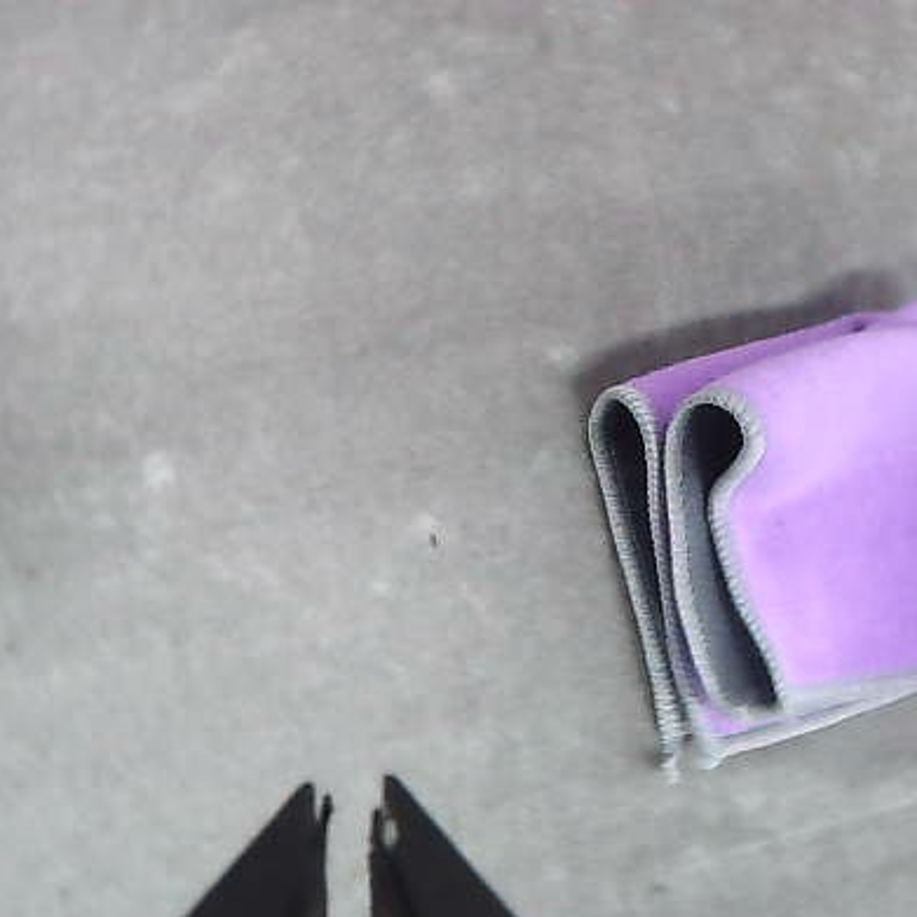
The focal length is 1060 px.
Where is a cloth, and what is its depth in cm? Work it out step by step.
Position in the image: (824, 503)
Endpoints: (773, 338), (881, 704)
Span in pixels = √((881 - 773)² + (704 - 338)²) = 382 px
Physical span ≈ 11.8 cm
Distance = focal length × physical span / span in pixels = 1060 × 11.8 / 382 = 32.7 cm
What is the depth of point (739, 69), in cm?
35.0
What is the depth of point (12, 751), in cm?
27.7
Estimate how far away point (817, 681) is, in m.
0.32
